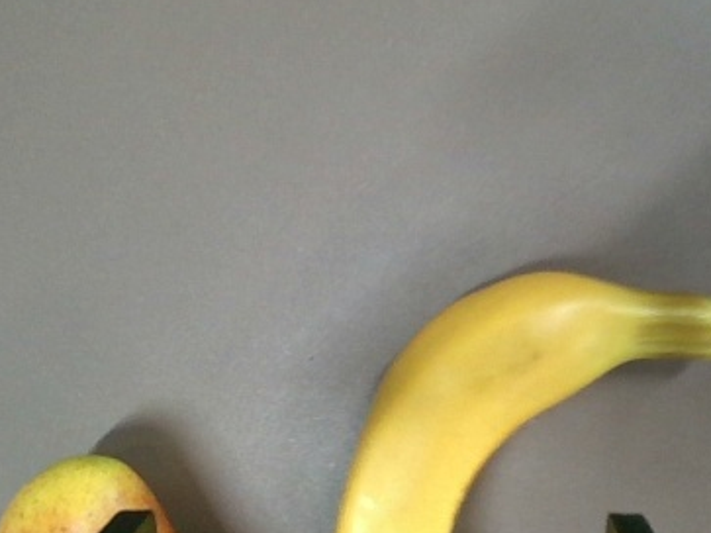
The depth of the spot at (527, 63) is 0.224m.
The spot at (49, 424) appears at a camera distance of 0.273m.
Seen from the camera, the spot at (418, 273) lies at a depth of 0.236m.
